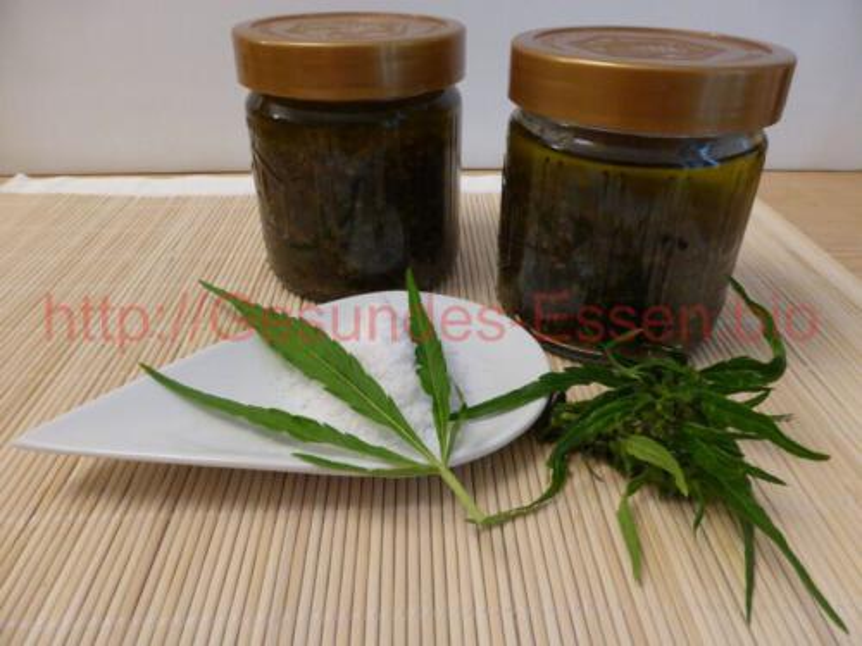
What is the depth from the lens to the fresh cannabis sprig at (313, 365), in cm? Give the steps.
Opposite edges: (140, 364), (459, 479)
Physical size across the view ~ 10.4 cm
Apparent size = sqrt((459 - 140)**2 + (479 - 364)**2) = 339 px
Focal length ~ 620 px
Distance = focal length * physical size / apparent size = 620 * 10.4 / 339 = 19.0 cm
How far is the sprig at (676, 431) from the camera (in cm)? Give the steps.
Opposite edges: (459, 414), (844, 628)
Physical size across the view ~ 12.0 cm
Apparent size = sqrt((844 - 459)**2 + (628 - 414)**2) = 440 px
Distance = focal length * physical size / apparent size = 620 * 12.0 / 440 = 16.9 cm
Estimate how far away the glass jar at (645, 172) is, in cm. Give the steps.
Opposite edges: (645, 26), (645, 341)
Physical size across the view ~ 11.4 cm
Apparent size = 341 - 26 = 315 px
Distance = focal length * physical size / apparent size = 620 * 11.4 / 315 = 22.4 cm
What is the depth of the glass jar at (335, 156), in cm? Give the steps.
Opposite edges: (346, 12), (346, 296)
Physical size across the view ~ 11.8 cm
Apparent size = 296 - 12 = 284 px
Distance = focal length * physical size / apparent size = 620 * 11.8 / 284 = 25.8 cm
